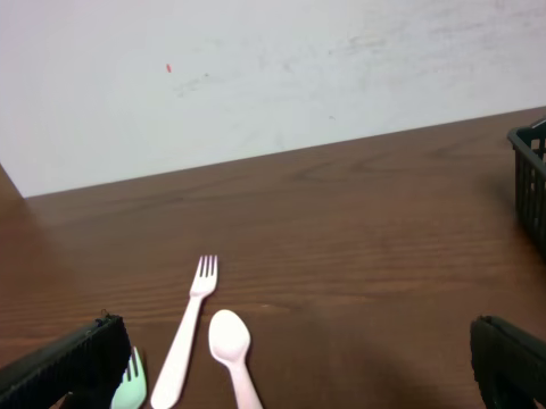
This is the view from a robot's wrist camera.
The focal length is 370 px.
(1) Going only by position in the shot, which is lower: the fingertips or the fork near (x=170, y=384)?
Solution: the fork near (x=170, y=384)
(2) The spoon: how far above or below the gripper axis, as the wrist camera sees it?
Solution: 15.9 cm down
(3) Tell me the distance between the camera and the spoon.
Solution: 30.0 cm
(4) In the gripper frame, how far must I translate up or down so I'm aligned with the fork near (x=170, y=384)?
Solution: 17.2 cm down
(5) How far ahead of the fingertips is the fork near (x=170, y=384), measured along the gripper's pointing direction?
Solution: 11.9 cm
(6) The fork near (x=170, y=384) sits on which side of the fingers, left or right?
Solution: left
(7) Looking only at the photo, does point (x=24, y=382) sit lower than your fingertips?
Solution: yes
